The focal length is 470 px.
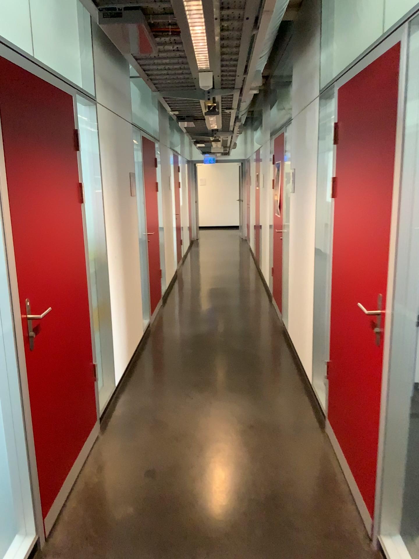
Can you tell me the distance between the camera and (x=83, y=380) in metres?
2.80

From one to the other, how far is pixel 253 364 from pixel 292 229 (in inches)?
52.9

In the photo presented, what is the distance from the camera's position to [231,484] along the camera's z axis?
2521 mm

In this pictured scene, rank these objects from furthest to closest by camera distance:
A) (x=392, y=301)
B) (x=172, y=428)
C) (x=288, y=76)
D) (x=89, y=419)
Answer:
(x=288, y=76), (x=172, y=428), (x=89, y=419), (x=392, y=301)

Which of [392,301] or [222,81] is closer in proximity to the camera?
[392,301]

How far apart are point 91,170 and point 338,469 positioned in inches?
93.1

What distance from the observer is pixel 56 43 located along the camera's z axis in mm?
3043

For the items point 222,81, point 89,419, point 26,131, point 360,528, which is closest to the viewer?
point 26,131

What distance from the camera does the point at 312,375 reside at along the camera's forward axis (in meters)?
3.52

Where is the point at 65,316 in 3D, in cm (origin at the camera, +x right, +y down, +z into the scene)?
(-76, 23, 249)

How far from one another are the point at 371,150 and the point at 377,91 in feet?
0.80

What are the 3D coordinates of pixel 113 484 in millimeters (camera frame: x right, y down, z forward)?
(-518, 1152, 2539)

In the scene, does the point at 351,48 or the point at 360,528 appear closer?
the point at 360,528

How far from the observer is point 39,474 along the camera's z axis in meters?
2.08

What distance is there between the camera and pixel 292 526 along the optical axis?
2211mm

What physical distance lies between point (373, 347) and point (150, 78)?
2524mm

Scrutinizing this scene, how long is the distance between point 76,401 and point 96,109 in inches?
78.6

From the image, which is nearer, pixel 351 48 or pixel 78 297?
pixel 78 297

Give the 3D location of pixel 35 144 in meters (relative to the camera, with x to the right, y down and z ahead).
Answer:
(-0.78, -0.58, 2.08)

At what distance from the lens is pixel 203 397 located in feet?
11.6

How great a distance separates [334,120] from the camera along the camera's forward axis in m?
2.76

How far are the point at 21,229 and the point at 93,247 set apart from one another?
1.14m

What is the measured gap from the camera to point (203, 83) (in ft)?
11.2
